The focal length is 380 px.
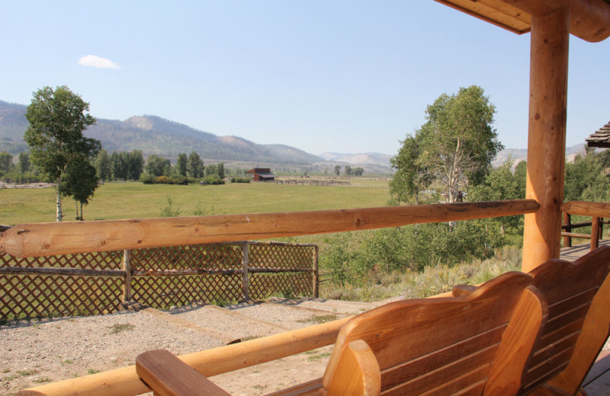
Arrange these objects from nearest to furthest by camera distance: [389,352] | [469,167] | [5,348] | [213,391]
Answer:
[389,352] → [213,391] → [5,348] → [469,167]

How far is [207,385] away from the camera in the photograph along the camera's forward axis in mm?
782

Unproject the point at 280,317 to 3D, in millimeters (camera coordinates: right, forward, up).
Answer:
(-376, 5770, -1812)

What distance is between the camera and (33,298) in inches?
214

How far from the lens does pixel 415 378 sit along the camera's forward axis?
2.16ft

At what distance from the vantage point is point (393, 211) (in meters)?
1.70

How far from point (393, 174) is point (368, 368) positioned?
32802 mm

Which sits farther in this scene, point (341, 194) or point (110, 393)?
point (341, 194)

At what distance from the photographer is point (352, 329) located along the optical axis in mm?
531

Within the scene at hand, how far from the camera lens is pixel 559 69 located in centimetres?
228

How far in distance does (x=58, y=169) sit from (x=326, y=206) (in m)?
33.0

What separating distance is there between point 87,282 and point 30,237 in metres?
6.43

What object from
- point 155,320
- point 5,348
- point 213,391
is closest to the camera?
point 213,391

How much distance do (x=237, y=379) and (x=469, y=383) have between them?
2455mm

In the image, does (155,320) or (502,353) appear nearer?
(502,353)

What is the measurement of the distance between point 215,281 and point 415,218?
6.86 m

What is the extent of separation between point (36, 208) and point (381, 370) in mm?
52714

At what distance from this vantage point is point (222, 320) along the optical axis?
5410mm

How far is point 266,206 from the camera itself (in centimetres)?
5569

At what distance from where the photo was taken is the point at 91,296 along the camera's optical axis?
6262 mm

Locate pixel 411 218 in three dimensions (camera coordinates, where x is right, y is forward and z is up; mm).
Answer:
(494, 1764, -97)

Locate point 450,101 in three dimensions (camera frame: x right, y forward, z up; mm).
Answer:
(10172, 26609, 6755)

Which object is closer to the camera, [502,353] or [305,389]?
[502,353]
